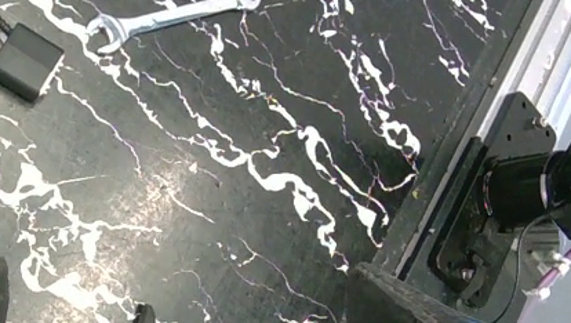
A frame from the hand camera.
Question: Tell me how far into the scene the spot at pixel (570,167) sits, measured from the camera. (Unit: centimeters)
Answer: 46.2 centimeters.

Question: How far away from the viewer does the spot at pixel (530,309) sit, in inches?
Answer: 22.8 inches.

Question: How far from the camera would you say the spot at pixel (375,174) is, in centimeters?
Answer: 49.1 centimeters.

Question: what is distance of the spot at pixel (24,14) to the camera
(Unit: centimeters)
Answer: 34.3 centimeters.

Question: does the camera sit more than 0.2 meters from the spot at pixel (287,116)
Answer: Yes.

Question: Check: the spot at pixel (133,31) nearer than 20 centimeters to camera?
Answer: No.

